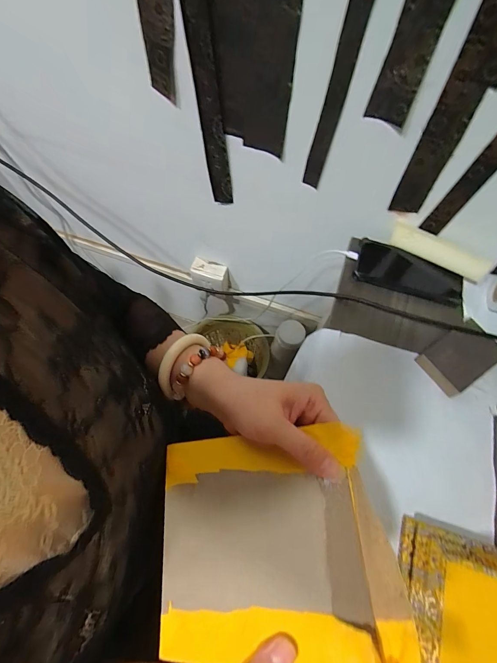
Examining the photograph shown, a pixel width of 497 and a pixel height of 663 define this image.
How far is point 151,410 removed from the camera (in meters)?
0.278

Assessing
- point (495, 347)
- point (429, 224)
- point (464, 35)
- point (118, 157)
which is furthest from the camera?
point (118, 157)

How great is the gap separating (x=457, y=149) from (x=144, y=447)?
49.6 centimetres

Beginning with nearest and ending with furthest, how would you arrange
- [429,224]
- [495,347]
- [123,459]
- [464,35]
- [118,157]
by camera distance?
[123,459], [464,35], [495,347], [429,224], [118,157]

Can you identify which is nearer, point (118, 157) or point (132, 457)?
point (132, 457)

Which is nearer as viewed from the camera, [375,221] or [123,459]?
[123,459]

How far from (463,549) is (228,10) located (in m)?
0.649

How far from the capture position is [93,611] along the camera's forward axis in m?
0.215

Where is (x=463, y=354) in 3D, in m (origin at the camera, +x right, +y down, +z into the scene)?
(0.289, 0.032, 0.422)

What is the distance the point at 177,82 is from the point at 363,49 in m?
0.249

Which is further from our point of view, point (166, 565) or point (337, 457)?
point (166, 565)

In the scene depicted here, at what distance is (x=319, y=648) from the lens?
0.644 ft

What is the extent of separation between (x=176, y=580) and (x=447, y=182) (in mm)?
559

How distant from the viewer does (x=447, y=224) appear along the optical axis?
0.485 meters

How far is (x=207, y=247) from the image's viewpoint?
0.756 m

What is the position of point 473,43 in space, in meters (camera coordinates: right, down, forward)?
(0.215, -0.275, 0.321)

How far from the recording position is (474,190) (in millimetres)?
436

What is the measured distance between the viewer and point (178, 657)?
0.223 m

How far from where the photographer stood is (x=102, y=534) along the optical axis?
0.225m

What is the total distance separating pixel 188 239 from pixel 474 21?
22.61 inches

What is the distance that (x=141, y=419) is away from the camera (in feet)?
0.878

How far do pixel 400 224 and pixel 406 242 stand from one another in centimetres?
3.0

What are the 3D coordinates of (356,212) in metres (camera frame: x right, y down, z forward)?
(0.174, -0.189, 0.520)
